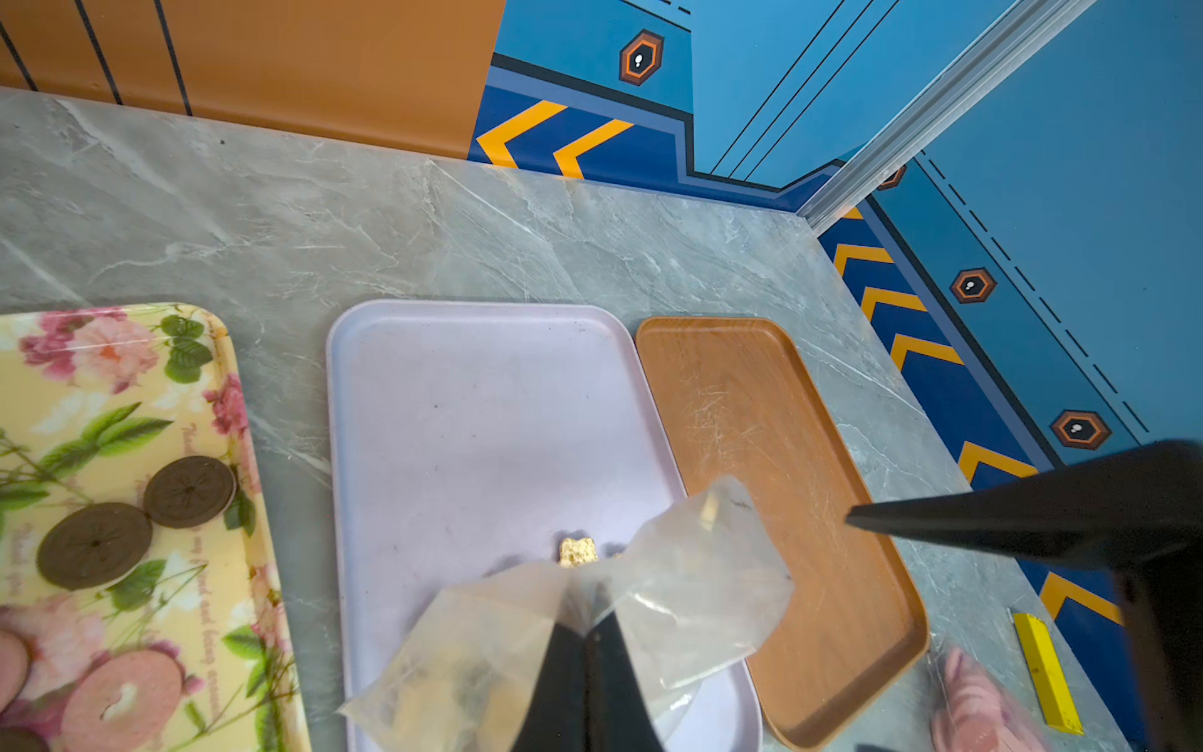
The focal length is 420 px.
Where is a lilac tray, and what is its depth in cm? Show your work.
Pixel: (499, 445)
Endpoints: (335, 499), (680, 480)
Apparent size = √((680 − 335)² + (499 − 480)²) = 346 px
Actual size ≈ 22.5 cm
Distance = focal length × actual size ÷ apparent size = 420 × 22.5 ÷ 346 = 27.3 cm
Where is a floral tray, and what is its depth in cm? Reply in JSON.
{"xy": [119, 382], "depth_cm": 20.0}
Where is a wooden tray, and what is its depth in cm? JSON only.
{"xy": [745, 418], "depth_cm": 39.2}
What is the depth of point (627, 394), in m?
0.341
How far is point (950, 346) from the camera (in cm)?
59.4
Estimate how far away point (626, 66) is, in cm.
39.0
